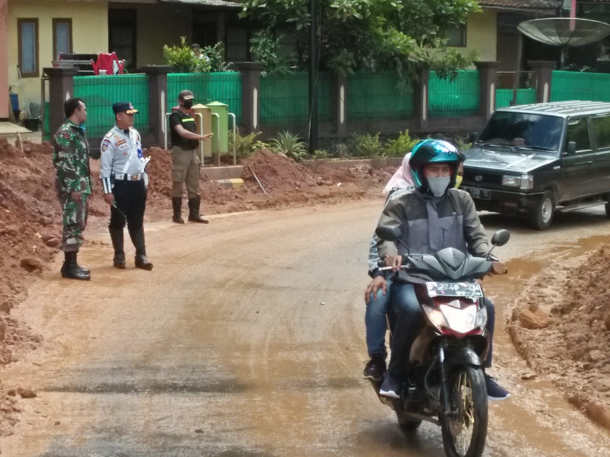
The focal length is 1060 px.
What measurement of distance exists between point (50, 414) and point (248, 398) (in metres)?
1.28

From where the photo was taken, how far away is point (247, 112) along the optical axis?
20.3 m

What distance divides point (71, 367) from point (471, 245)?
10.6 feet

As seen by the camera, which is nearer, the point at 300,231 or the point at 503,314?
the point at 503,314

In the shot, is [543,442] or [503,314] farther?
[503,314]

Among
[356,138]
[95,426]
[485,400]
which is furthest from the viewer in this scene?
[356,138]

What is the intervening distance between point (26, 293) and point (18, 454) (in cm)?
433

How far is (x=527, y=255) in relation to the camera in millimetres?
13047

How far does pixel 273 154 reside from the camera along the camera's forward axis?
19.2 m

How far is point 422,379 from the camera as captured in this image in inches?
235

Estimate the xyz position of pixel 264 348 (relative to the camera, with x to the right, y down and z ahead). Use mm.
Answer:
(-319, 949, 8367)

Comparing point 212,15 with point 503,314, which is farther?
point 212,15

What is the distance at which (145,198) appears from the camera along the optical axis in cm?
1133

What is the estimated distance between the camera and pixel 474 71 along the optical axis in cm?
2498

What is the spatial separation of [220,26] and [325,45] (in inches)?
252

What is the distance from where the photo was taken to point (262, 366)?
308 inches

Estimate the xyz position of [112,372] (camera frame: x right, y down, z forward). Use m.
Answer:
(-1.39, 1.04, 7.59)

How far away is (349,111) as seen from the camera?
22547 millimetres

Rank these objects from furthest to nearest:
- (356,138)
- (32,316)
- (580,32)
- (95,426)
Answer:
(580,32) → (356,138) → (32,316) → (95,426)

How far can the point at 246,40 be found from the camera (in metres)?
28.2

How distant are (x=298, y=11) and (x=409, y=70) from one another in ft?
11.3

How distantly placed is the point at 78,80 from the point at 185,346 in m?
10.2

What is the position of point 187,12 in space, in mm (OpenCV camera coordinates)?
(-3048, -5619, 27406)
